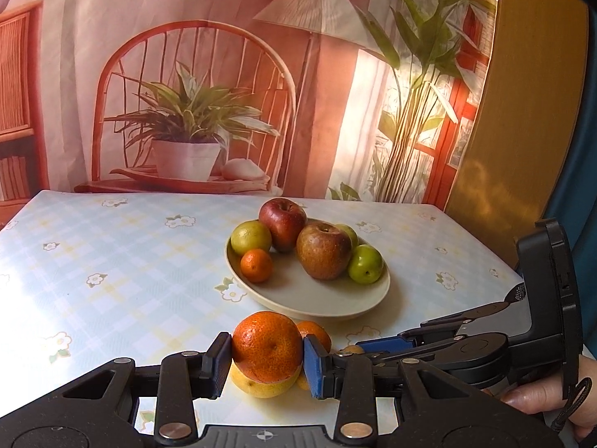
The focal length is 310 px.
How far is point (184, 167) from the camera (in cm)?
59.6
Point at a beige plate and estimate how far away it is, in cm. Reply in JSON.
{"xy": [293, 294], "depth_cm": 33.3}
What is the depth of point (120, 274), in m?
0.32
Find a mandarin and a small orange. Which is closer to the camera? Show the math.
Mandarin: at (268, 346), depth ≈ 14.3 cm
Small orange: at (256, 264), depth ≈ 32.1 cm
Depths: 14.3 < 32.1
Answer: mandarin
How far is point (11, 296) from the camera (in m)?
0.26
